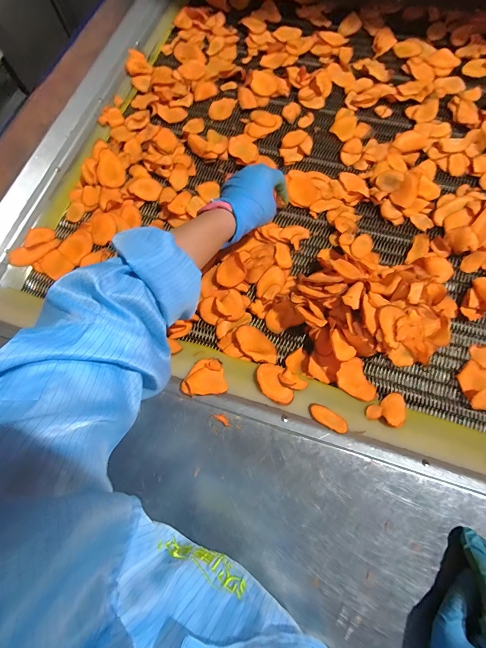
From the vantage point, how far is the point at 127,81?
614 millimetres

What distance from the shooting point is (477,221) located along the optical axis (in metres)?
0.479

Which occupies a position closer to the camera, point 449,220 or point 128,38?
point 449,220

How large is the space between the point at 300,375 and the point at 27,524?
0.332 m

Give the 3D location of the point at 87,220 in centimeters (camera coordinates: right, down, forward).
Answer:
(-25.7, -17.1, 52.3)

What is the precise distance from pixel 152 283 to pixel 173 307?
38 millimetres

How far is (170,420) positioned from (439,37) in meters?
0.857

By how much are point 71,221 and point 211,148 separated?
268 mm

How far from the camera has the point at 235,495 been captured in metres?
0.348

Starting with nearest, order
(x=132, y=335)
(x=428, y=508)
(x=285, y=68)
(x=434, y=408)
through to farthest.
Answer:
(x=132, y=335) → (x=428, y=508) → (x=434, y=408) → (x=285, y=68)

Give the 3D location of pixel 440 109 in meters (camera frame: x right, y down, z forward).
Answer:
(0.357, -0.388, 0.572)

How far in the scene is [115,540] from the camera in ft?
0.614

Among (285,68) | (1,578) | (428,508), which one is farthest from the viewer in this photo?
(285,68)

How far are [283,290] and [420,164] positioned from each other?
0.312 m

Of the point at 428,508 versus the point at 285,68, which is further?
the point at 285,68

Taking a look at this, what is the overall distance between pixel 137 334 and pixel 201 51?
0.652 metres

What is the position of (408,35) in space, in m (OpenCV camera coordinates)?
(0.328, -0.571, 0.626)

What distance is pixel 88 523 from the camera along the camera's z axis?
171mm

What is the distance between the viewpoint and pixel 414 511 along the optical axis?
1.109ft

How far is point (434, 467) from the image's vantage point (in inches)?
13.73

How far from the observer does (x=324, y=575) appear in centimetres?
32.5

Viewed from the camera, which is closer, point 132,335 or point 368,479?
point 132,335

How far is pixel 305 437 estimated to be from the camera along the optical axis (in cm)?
36.3
